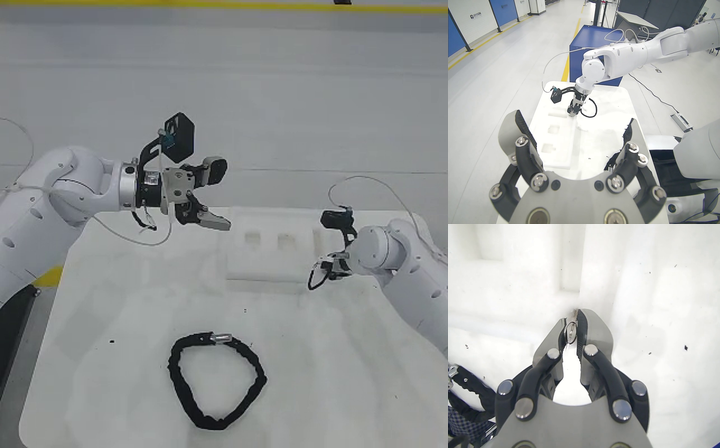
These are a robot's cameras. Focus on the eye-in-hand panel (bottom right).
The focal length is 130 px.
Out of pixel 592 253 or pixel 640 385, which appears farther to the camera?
pixel 592 253

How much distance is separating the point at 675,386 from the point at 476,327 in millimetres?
320

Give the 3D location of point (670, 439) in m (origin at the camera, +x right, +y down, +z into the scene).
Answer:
(0.186, 0.223, 0.293)

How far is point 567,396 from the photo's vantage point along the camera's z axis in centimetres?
25.9

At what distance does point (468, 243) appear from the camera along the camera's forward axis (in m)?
0.12

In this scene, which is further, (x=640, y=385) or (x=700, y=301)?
(x=700, y=301)

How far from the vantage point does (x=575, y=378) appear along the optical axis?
0.23 m

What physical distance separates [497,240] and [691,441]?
49.5 centimetres

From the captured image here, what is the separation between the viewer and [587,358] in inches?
3.41

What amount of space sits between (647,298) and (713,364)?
0.14m

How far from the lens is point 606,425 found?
60mm

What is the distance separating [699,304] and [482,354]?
0.33 metres

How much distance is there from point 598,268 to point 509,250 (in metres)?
0.09

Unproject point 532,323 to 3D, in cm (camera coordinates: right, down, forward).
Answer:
(-7.1, -1.6, 17.3)

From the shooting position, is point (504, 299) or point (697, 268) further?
point (504, 299)

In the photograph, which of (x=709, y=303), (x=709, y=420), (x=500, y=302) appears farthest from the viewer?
(x=709, y=420)

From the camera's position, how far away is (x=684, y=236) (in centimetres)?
10.3

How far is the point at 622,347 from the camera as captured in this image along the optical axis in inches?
7.09

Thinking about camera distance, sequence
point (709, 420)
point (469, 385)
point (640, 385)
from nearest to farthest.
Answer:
point (640, 385) < point (709, 420) < point (469, 385)

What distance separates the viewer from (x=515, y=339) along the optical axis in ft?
0.64

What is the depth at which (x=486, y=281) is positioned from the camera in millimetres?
143

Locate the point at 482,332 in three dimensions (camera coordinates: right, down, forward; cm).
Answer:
(-16.1, -0.5, 19.5)

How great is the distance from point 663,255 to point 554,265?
0.353 ft
